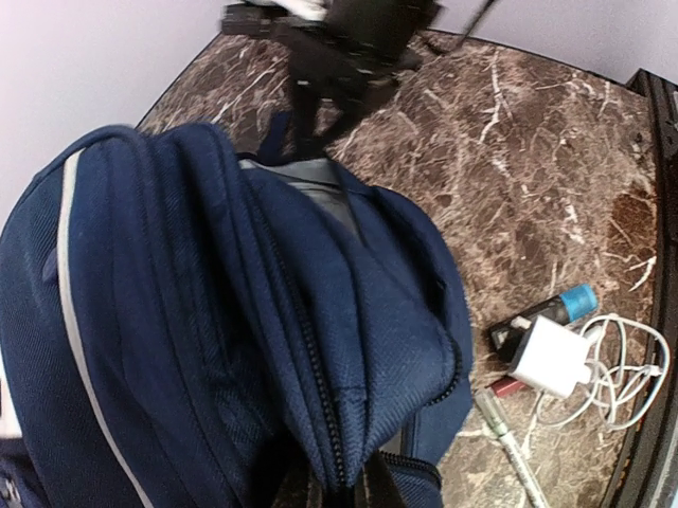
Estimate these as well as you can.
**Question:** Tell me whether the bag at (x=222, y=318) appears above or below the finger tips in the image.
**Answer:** above

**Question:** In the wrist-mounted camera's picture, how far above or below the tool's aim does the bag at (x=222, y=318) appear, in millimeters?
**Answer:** up: 37 mm

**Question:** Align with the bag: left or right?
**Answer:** left

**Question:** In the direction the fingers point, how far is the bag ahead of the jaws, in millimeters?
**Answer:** 11 mm

